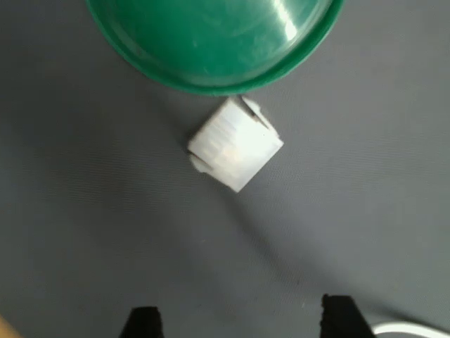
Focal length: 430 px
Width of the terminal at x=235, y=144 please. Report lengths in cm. Somewhere near 2.9 cm.
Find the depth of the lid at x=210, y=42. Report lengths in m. The lid at x=210, y=42 sits about 0.144 m away.
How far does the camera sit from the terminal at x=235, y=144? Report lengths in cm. The terminal at x=235, y=144 sits about 15.1 cm away.
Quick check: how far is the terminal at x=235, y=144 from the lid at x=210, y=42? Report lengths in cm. About 3.6 cm.
